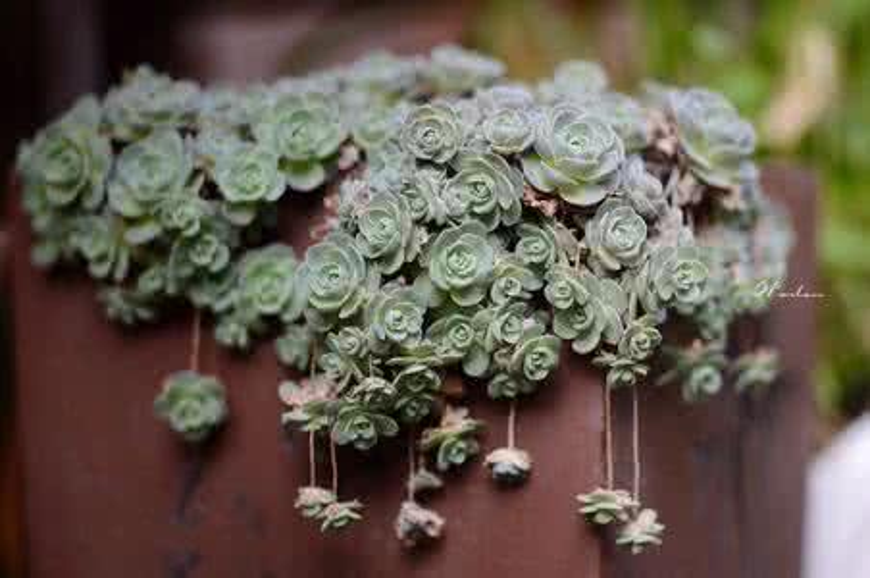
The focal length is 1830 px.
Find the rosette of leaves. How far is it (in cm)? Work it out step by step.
Position in the image: (68, 158)
Edge pixels: (35, 216), (95, 99)
Apparent size = √((95 - 35)² + (216 - 99)²) = 131 px
Physical size ≈ 4.0 cm
Distance = focal length × physical size / apparent size = 1830 × 4.0 / 131 = 55.9 cm
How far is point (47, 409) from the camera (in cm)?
58.9
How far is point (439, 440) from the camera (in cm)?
50.7
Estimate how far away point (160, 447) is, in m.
0.568
